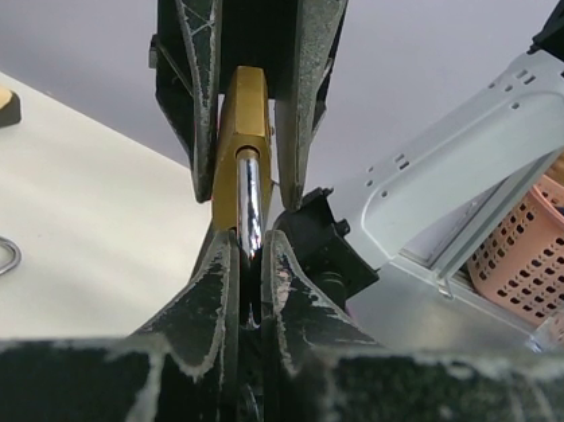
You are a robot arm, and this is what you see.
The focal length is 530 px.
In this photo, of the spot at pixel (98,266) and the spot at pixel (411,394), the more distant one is the spot at pixel (98,266).
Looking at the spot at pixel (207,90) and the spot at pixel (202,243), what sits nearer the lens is the spot at pixel (207,90).
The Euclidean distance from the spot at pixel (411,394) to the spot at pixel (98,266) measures 46.6 cm.
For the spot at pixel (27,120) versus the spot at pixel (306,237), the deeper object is the spot at pixel (27,120).
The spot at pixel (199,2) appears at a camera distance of 17.2 cm.
